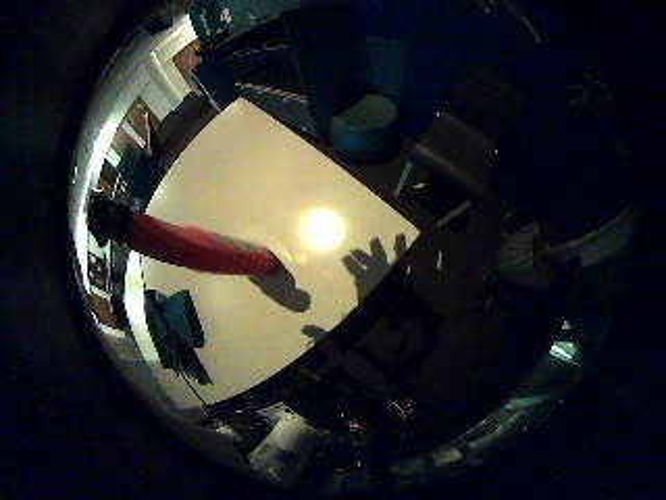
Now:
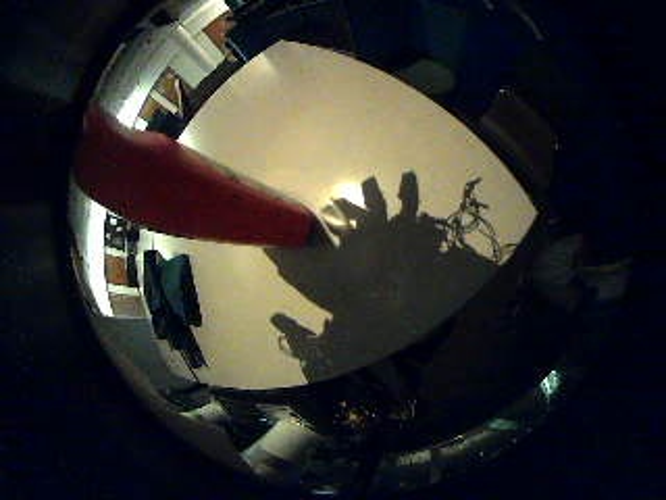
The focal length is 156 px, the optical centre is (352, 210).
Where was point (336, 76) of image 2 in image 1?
[281, 151]
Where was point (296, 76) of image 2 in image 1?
[254, 147]
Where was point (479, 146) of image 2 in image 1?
[371, 197]
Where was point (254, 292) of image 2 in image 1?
[244, 305]
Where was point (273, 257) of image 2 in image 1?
[254, 281]
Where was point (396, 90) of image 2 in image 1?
[319, 163]
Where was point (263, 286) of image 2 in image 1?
[249, 300]
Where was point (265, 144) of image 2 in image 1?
[239, 208]
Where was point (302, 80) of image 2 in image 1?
[259, 153]
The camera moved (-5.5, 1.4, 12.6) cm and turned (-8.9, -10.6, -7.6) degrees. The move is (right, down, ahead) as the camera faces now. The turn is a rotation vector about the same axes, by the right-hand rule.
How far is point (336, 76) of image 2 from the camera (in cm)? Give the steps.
Same point in image 1: (281, 151)
Lens distortion: too large to triangulate
Depth: about 20.7 cm
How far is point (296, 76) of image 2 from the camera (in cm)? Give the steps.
Same point in image 1: (254, 147)
Lens distortion: too large to triangulate
Depth: about 23.3 cm
